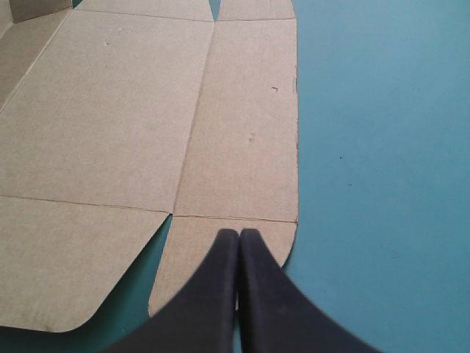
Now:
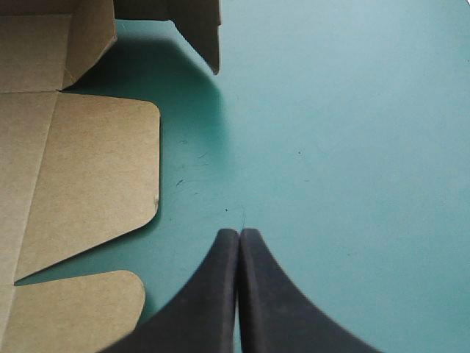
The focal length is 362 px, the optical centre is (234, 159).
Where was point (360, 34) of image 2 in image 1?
[399, 42]
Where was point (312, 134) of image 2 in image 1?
[353, 139]
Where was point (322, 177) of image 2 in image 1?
[365, 181]
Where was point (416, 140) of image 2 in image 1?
[462, 144]
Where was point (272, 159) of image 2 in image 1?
[313, 164]
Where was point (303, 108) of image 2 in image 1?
[343, 115]
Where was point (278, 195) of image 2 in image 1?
[320, 199]
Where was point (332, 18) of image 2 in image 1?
[369, 28]
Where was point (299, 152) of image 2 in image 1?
[340, 157]
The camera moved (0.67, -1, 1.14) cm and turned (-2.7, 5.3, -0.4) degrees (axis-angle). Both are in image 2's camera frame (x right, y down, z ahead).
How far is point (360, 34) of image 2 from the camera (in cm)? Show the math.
Match in image 1: (399, 42)
Lens distortion: small
With the camera's turn undone = (399, 42) rotated by (2.7, -5.3, 0.4) degrees = (363, 29)
Disparity in y = 29 - 34 = -5 px, too small to triangulate
Estimated depth ≈ 39.4 cm
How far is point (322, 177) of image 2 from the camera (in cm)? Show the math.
Match in image 1: (365, 181)
Lens distortion: small
With the camera's turn undone = (365, 181) rotated by (2.7, -5.3, 0.4) degrees = (328, 164)
Disparity in y = 164 - 177 = -13 px
Pixels from centre = 164 - 159 = 5 px
Depth = (focal length × move down - pixels from centre × move ahead) / disparity = (362 × (-1) - 5 × 1.14) / (-13) = (-362 - 5.7) / (-13) = -367.7 / (-13) = 28.3 cm
